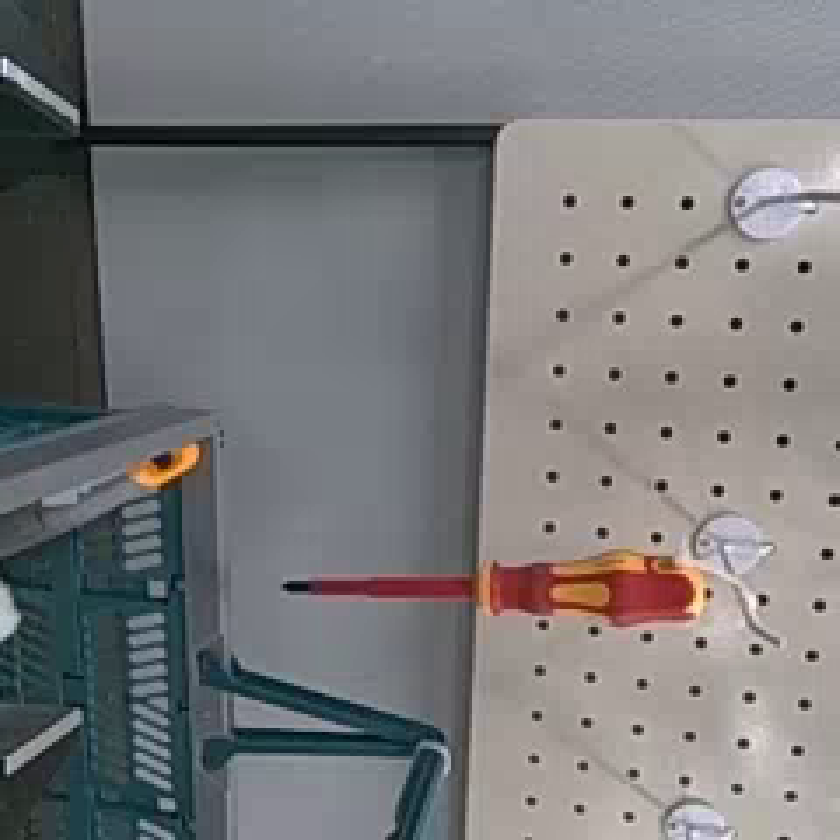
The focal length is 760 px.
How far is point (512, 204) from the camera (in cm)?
39.0
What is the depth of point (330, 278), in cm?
45.1
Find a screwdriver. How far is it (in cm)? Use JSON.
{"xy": [624, 586], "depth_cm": 32.6}
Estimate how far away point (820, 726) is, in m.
0.412
